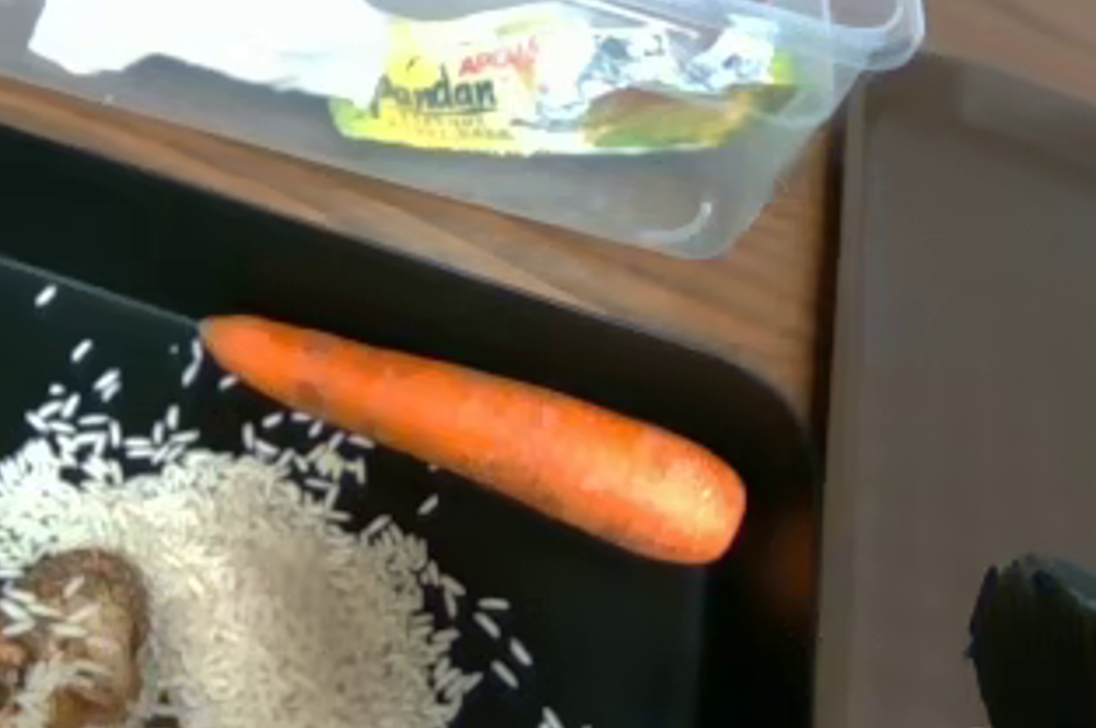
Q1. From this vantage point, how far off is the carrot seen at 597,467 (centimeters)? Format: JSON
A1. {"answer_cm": 26.4}

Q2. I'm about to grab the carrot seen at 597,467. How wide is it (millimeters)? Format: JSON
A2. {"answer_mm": 23}

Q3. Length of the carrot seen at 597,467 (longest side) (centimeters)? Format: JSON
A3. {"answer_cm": 13.1}

